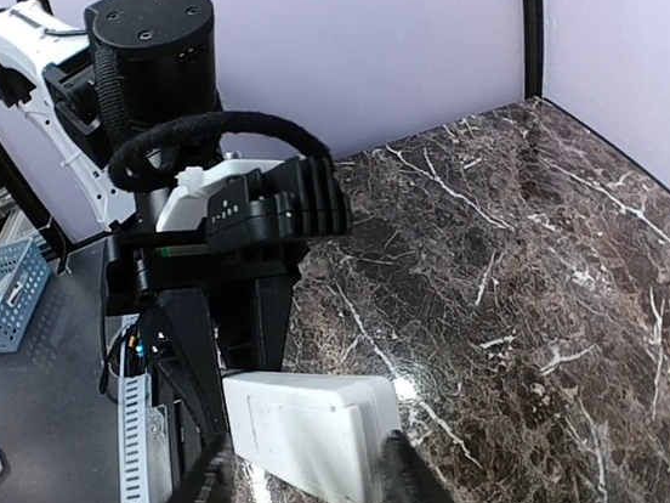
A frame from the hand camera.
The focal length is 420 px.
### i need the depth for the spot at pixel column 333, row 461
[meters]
0.100m.

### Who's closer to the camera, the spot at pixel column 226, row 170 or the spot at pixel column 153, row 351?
The spot at pixel column 226, row 170.

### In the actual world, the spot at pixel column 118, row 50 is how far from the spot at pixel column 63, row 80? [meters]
0.122m.

